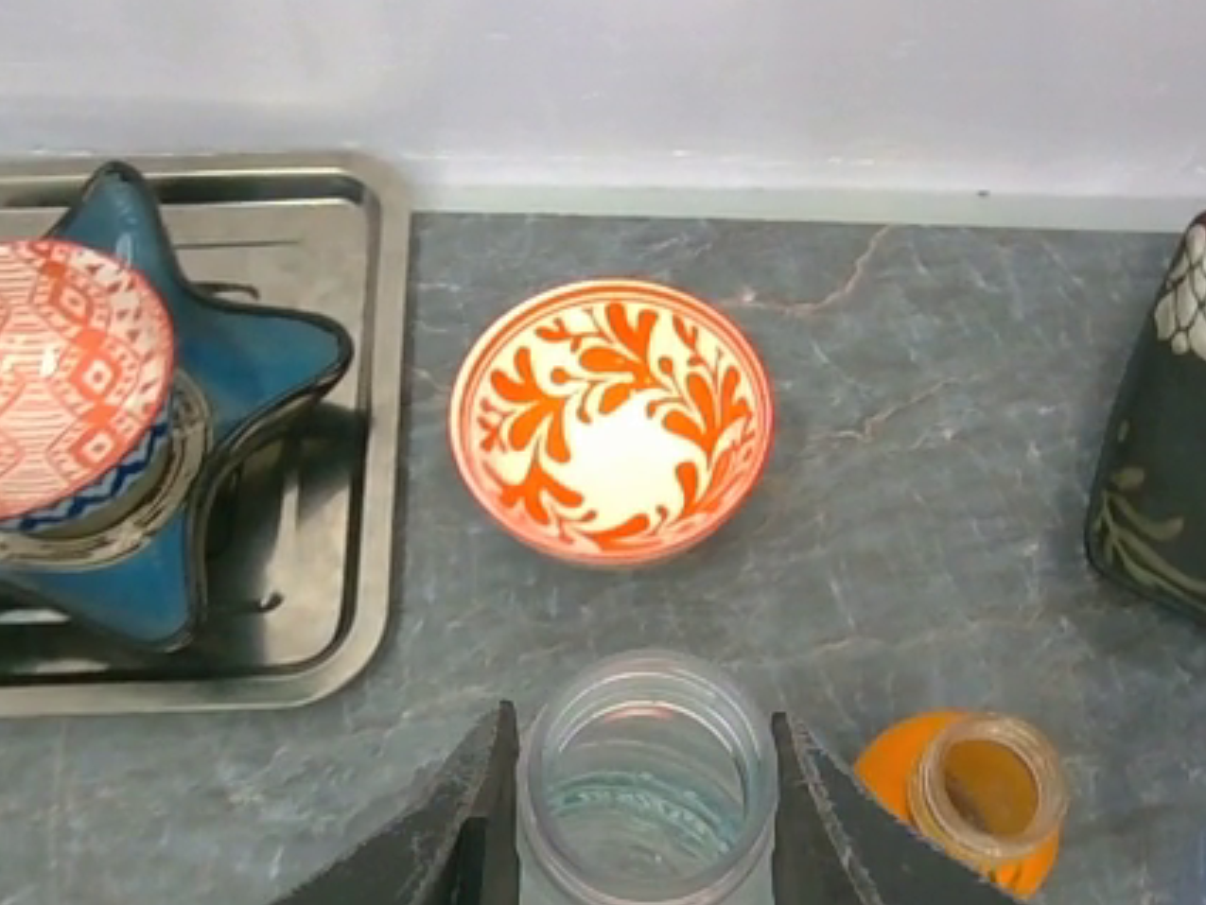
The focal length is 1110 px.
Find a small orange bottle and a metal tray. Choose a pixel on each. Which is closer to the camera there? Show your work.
Small orange bottle: at (971, 778), depth ≈ 30.5 cm
Metal tray: at (279, 231), depth ≈ 49.1 cm
Comparison: 30.5 < 49.1
Closer to the camera: small orange bottle
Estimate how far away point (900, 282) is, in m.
0.489
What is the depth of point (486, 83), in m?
0.473
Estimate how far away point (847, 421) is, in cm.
46.1
